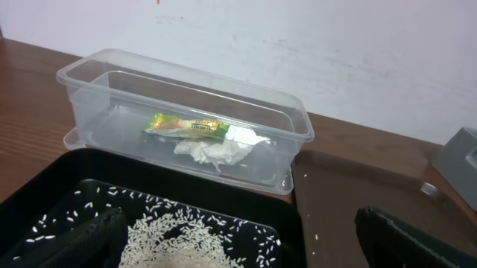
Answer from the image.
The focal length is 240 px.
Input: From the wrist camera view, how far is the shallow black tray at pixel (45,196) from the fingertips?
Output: about 24.5 cm
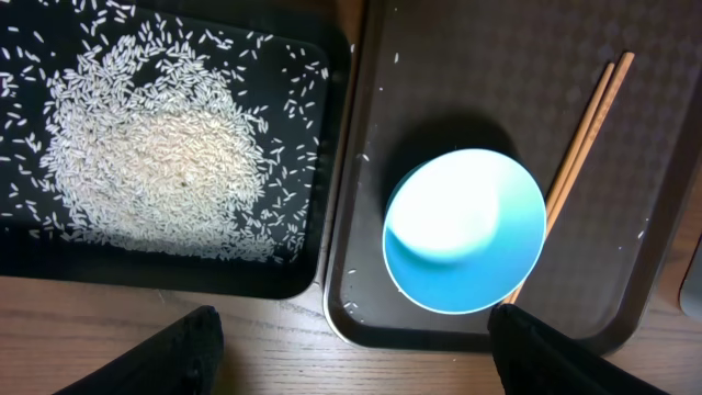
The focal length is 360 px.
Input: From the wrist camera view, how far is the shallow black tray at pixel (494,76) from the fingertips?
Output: about 24.3 cm
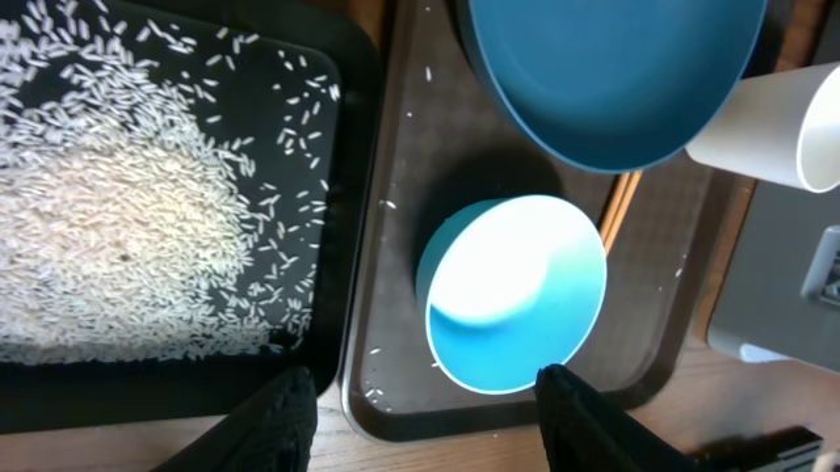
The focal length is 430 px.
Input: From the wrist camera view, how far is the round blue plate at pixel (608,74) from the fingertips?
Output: about 26.2 cm
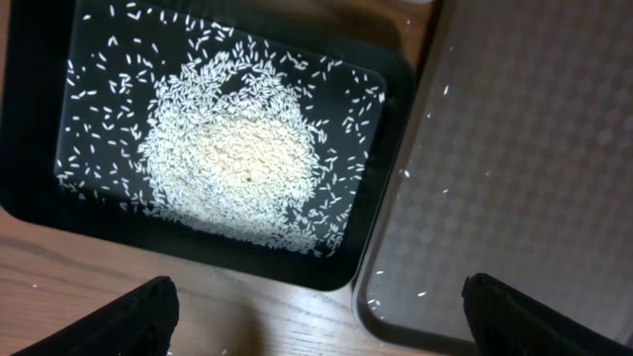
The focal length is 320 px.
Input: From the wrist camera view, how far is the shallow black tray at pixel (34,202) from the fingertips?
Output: about 27.2 cm
